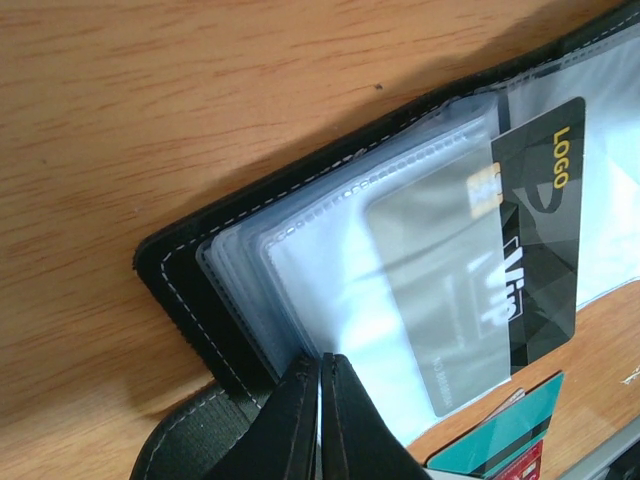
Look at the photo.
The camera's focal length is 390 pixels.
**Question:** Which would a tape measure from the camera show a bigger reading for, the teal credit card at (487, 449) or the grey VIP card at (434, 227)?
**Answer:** the teal credit card

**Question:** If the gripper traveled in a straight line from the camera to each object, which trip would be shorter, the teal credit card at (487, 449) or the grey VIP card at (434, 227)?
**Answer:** the grey VIP card

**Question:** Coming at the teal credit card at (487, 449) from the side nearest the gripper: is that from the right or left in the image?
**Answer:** left

